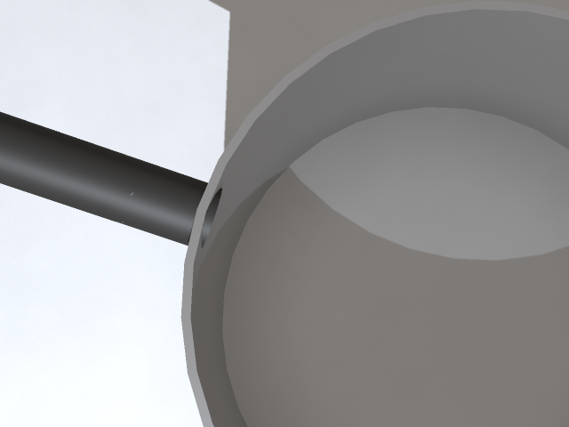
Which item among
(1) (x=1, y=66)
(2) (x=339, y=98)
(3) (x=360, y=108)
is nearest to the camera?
(2) (x=339, y=98)

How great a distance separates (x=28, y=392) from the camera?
42.0cm

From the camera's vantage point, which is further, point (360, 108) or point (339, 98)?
point (360, 108)

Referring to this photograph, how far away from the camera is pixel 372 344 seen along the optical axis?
1.375 feet

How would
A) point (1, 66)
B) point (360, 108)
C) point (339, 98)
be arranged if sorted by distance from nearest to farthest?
point (339, 98) → point (360, 108) → point (1, 66)

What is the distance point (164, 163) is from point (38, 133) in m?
0.126

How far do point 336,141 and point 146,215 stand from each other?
13.9 centimetres

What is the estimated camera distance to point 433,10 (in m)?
0.327

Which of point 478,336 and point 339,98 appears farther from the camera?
point 478,336

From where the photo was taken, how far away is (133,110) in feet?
1.442

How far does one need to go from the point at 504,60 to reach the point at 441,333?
0.119 m

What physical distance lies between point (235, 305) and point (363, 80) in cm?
11.3

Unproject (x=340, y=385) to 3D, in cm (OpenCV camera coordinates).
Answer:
(2.4, 7.2, 41.7)

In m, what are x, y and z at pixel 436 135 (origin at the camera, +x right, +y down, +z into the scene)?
(0.066, -0.034, 0.434)

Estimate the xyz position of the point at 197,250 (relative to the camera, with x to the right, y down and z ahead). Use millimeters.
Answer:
(-28, 12, 316)

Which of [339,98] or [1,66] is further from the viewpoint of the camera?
[1,66]

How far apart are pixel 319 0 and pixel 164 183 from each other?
167 millimetres

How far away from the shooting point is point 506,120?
43.5cm

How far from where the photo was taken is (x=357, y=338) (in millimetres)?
420

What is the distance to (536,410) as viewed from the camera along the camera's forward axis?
41.5cm

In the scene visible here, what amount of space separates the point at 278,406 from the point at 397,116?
13.6 cm

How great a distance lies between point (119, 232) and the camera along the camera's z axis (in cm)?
43.1

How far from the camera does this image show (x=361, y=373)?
1.369 feet
